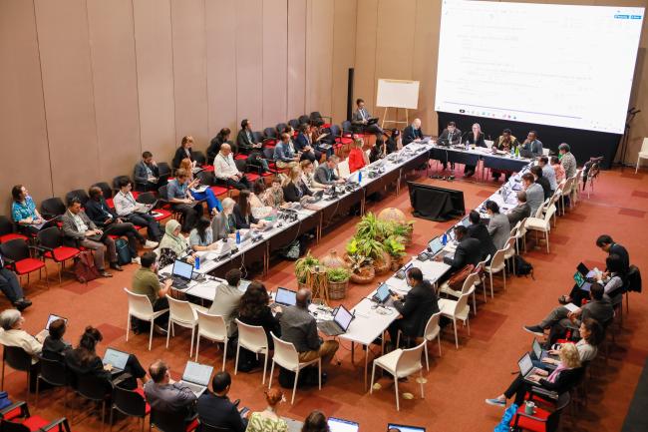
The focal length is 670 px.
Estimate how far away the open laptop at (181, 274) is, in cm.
851.6
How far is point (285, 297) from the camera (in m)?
8.086
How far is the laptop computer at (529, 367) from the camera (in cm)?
701.6
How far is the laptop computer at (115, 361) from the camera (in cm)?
675.8
